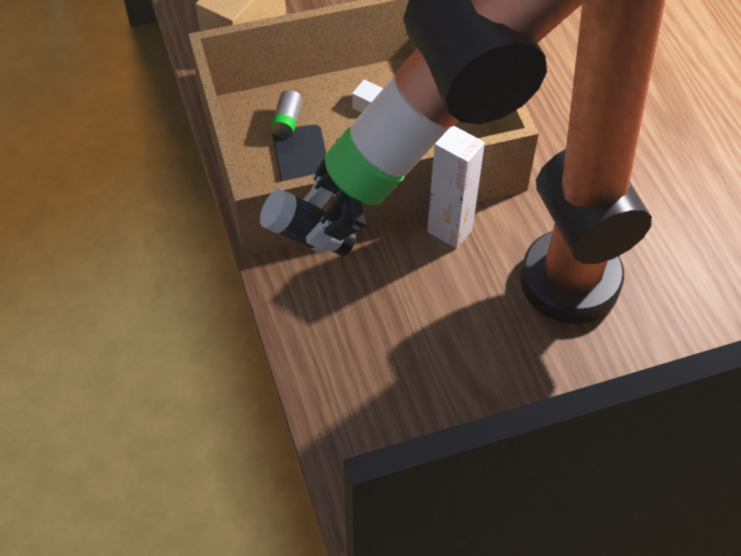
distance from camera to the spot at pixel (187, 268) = 8.1 feet
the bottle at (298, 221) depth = 3.7 feet
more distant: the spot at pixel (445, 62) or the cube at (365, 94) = The cube at (365, 94)
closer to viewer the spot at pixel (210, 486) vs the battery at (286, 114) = The battery at (286, 114)
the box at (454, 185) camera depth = 4.5 feet
